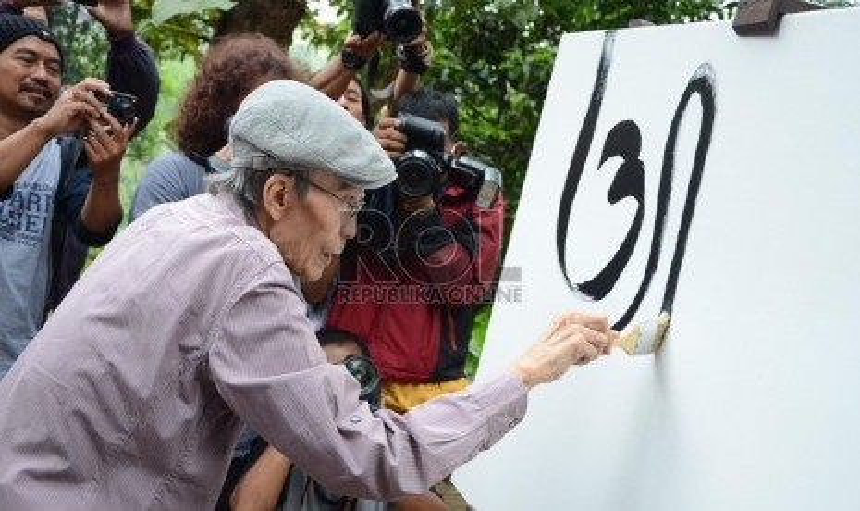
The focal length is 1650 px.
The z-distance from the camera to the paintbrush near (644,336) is 2.83 m.
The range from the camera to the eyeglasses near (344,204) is 2.62 m.
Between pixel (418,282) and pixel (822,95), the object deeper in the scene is pixel (418,282).
